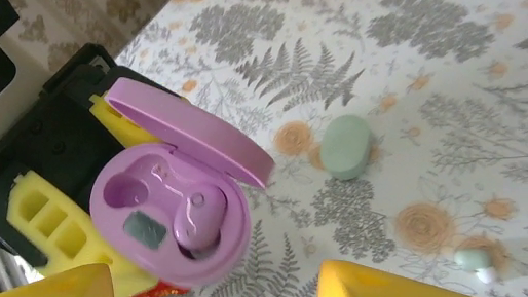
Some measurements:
Operator: A vertical line starts at the photo's centre and slides sideways. To cross the loose earbud located at column 475, row 262 before reaching a side edge, which way should it slide, left or right?
Robot: Right
Operator: Viewed in portrait after an anticlockwise quarter-turn, does the loose earbud located at column 475, row 262 lie toward the bottom or top?
Robot: Top
